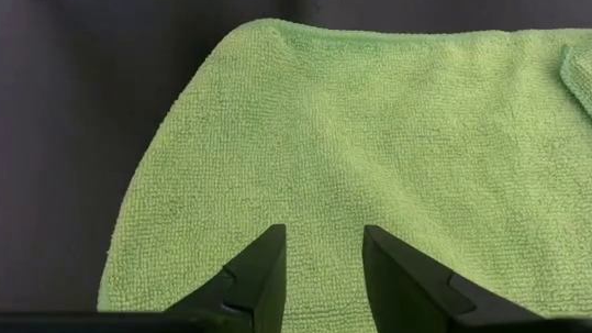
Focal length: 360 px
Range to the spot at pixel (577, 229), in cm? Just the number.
16.1

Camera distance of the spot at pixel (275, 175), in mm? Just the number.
172

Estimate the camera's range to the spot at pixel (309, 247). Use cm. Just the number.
15.8

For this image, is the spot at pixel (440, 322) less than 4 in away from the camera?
Yep

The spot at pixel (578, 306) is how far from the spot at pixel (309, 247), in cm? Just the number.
11.7

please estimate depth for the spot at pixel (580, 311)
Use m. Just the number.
0.148

